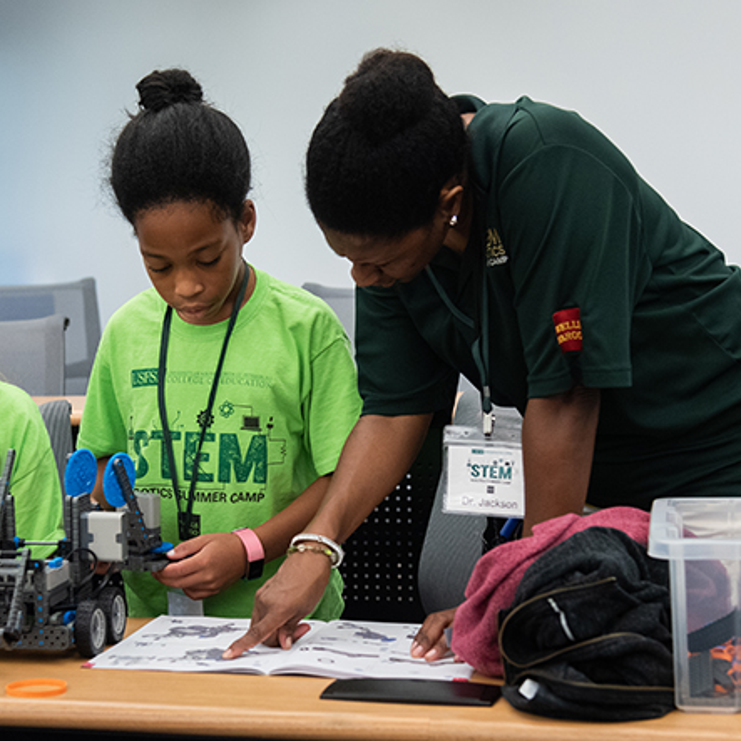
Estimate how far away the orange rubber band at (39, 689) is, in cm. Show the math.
Opposite edges: (5, 687), (66, 687)
Real size ≈ 6.4 cm
Size in the image = 66 - 5 = 61 px
Focal length ≈ 960 px
Depth = focal length * real size / size in the image = 960 * 6.4 / 61 = 100.7 cm
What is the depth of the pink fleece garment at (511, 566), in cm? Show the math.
Opposite edges: (456, 659), (634, 507)
Real size ≈ 24.8 cm
Size in the image = sqrt((634 - 456)^2 + (659 - 507)^2) = 234 px
Depth = focal length * real size / size in the image = 960 * 24.8 / 234 = 101.7 cm
